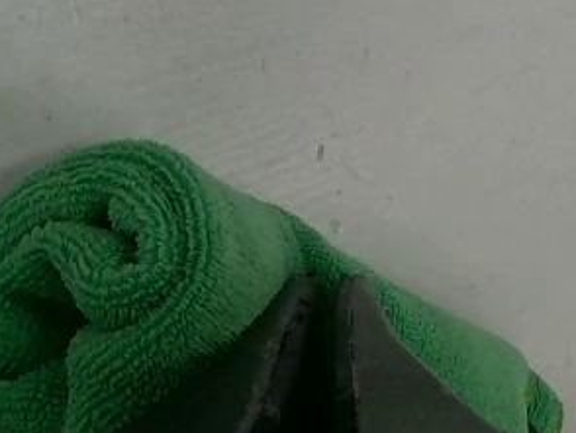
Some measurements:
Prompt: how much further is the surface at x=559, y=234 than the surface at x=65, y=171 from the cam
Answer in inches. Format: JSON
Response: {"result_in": 4.1}

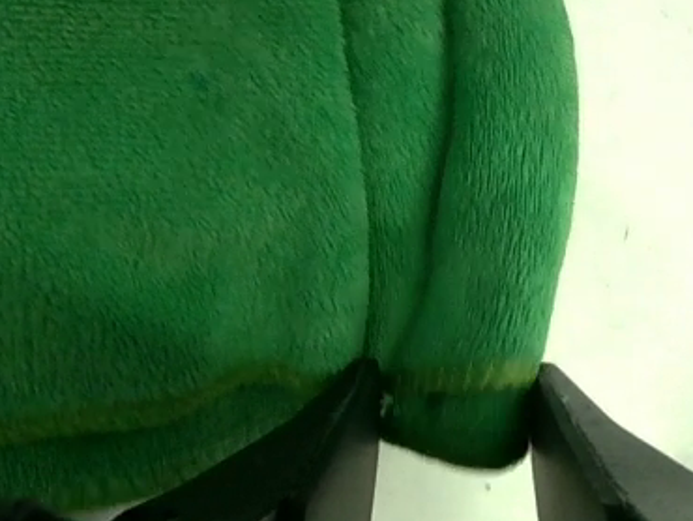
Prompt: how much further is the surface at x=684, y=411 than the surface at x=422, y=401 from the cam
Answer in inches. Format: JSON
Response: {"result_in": 4.3}

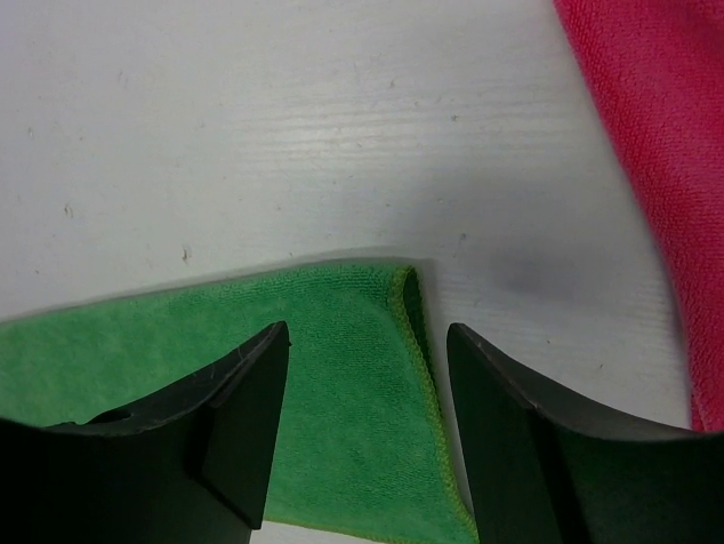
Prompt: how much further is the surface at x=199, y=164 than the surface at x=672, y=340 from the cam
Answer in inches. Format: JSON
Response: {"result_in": 2.5}

